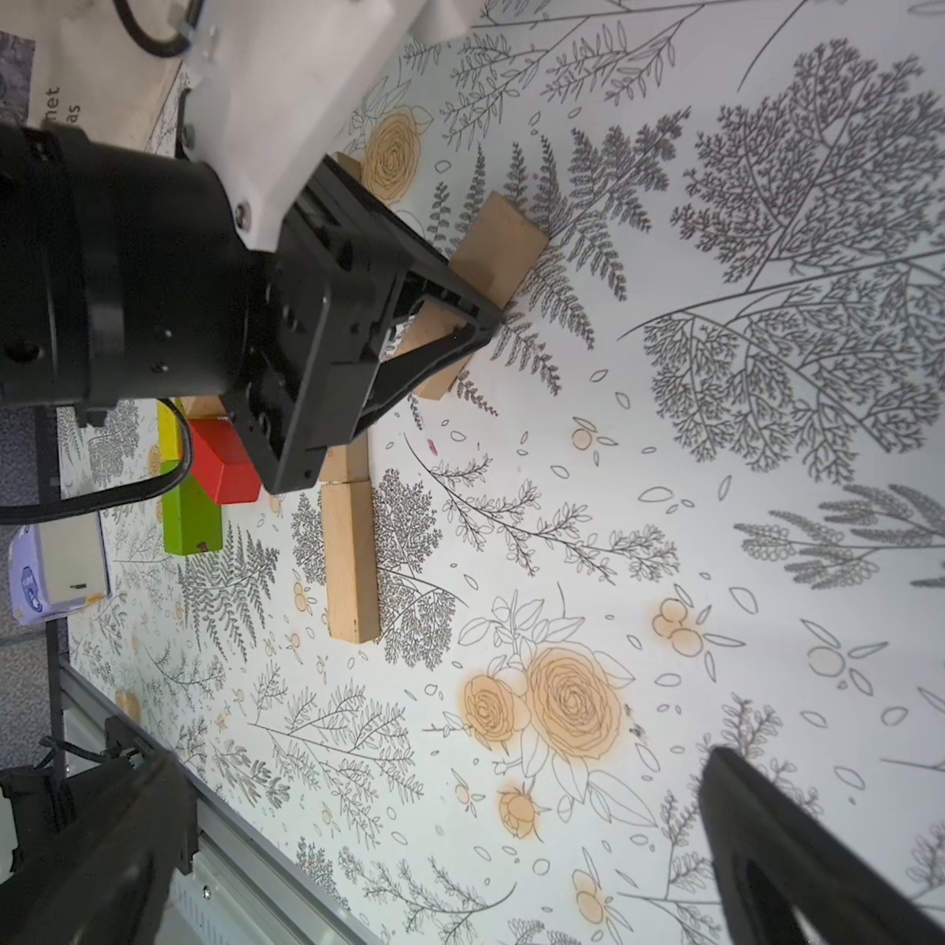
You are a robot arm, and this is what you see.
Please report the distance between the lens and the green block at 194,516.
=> 369 millimeters from the camera.
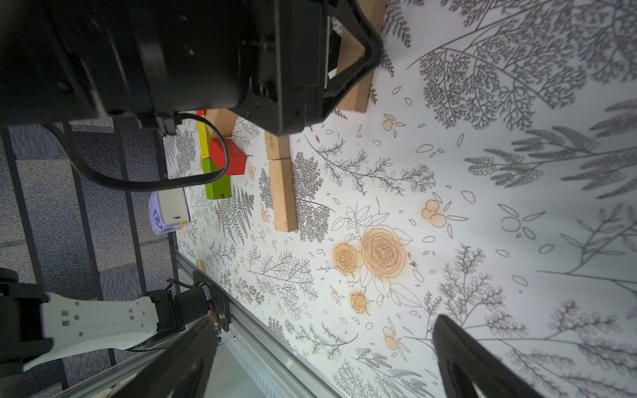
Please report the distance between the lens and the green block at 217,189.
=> 351 millimeters from the camera.
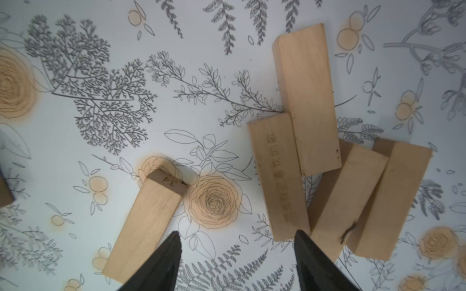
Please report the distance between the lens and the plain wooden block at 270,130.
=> 97 millimeters from the camera.
